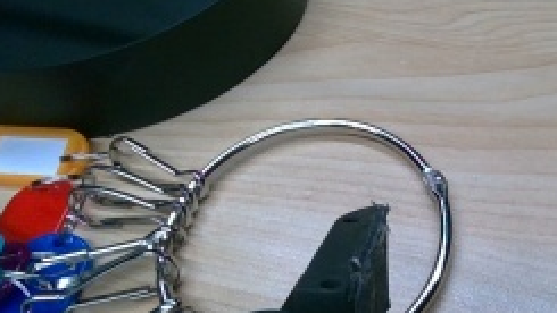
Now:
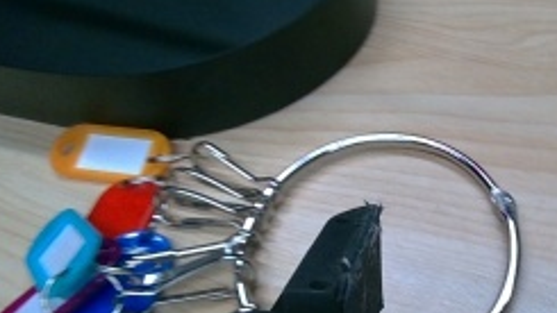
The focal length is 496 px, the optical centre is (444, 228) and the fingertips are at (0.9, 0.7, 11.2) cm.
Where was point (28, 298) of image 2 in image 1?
out of view
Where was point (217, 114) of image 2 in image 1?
[137, 108]
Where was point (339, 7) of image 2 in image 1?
out of view
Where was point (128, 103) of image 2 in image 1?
[41, 100]
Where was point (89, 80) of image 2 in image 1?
out of view
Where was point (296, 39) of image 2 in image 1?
[218, 27]
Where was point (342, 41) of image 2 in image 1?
[270, 29]
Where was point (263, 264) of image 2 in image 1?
[187, 260]
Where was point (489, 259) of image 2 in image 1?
[421, 240]
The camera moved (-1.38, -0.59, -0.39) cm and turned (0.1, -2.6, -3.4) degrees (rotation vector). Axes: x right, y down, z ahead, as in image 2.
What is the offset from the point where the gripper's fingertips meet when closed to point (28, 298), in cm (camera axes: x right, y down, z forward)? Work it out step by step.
In image 1: out of view, so can't triangulate
Depth by eye ≈ 14.5 cm
Right of the camera = (x − centre x) × depth / focal length = (28 − 444) × 14.5 / 496 = -12.2 cm
Down from the camera = (y − centre y) × depth / focal length = (298 − 228) × 14.5 / 496 = 2.0 cm
Offset = (right, down, depth) − fingertips = (-12.2, 2.0, 14.5) − (0.9, 0.7, 11.2) = (-13.1, 1.3, 3.3) cm
Between the fingers? no
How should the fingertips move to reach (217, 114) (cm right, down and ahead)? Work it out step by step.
In image 1: (137, 108)
Lens distortion: small
Corrected for the turn = (137, 108) rotated by (-0.1, 2.6, 3.4) degrees = (175, 95)
Parallax in x = 175 − 217 = -42 px
Pixels from centre = 175 − 444 = -269 px
Depth = (focal length × move right − pixels from centre × move ahead) / parallax = (496 × (-1.38) − (-269) × (-0.39)) / (-42) = (-684.48 − 104.91) / (-42) = -789.39 / (-42) = 18.8 cm
Right of the camera = (x − centre x) × depth / focal length = (217 − 444) × 18.8 / 496 = -8.6 cm
Down from the camera = (y − centre y) × depth / focal length = (114 − 228) × 18.8 / 496 = -4.3 cm
Offset = (right, down, depth) − fingertips = (-8.6, -4.3, 18.8) − (0.9, 0.7, 11.2) = (-9.5, -5.0, 7.6) cm
Between the fingers? no
